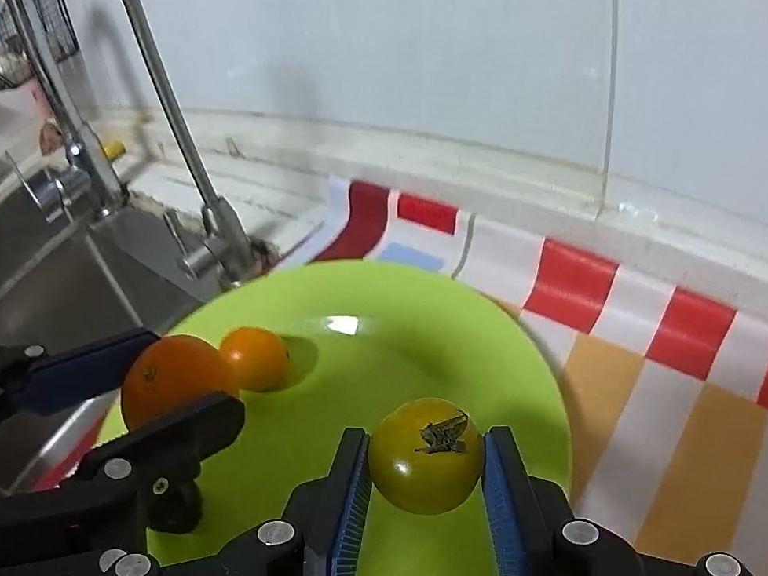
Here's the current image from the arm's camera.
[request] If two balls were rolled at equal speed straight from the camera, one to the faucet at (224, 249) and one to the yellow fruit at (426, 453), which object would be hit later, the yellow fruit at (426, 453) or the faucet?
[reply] the faucet
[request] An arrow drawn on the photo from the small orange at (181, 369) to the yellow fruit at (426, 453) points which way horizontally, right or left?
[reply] right
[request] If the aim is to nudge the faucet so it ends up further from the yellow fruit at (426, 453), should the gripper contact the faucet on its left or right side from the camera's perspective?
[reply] right
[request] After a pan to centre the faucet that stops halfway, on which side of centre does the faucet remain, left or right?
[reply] left
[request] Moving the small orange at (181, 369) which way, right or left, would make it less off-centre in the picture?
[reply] right
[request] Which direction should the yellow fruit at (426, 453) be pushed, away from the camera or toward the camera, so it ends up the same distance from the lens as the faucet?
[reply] away from the camera
